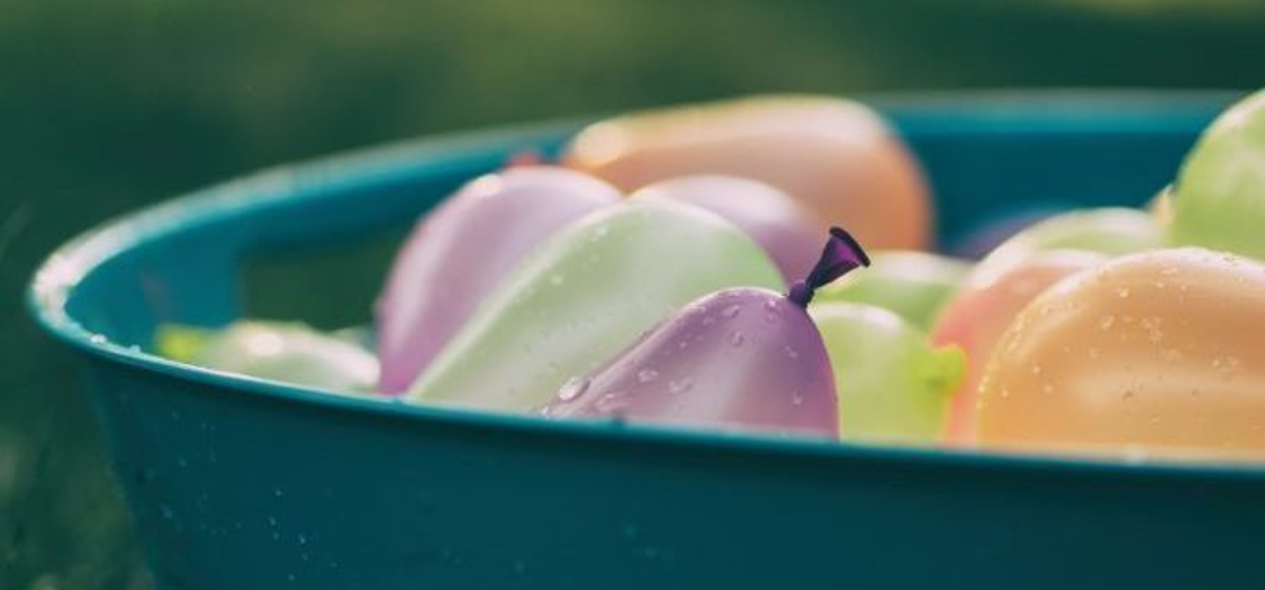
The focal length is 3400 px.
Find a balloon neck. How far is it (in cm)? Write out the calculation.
Pixel: (829, 266)
Opposite edges: (792, 300), (854, 241)
Apparent size = √((854 − 792)² + (300 − 241)²) = 86 px
True size ≈ 1.5 cm
Distance = focal length × true size / apparent size = 3400 × 1.5 / 86 = 59.3 cm
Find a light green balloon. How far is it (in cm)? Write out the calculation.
Pixel: (587, 302)
Opposite edges: (408, 399), (734, 226)
Apparent size = √((734 − 408)² + (399 − 226)²) = 369 px
True size ≈ 7.1 cm
Distance = focal length × true size / apparent size = 3400 × 7.1 / 369 = 65.4 cm
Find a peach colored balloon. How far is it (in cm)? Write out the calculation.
Pixel: (776, 155)
Opposite edges: (589, 126), (923, 183)
Apparent size = √((923 − 589)² + (183 − 126)²) = 339 px
True size ≈ 9.0 cm
Distance = focal length × true size / apparent size = 3400 × 9.0 / 339 = 90.3 cm
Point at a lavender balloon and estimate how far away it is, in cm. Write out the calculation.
Pixel: (725, 361)
Opposite edges: (546, 415), (865, 264)
Apparent size = √((865 − 546)² + (415 − 264)²) = 353 px
True size ≈ 6.2 cm
Distance = focal length × true size / apparent size = 3400 × 6.2 / 353 = 59.7 cm
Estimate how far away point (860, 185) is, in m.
0.885
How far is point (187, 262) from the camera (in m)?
0.813
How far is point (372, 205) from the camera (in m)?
0.891
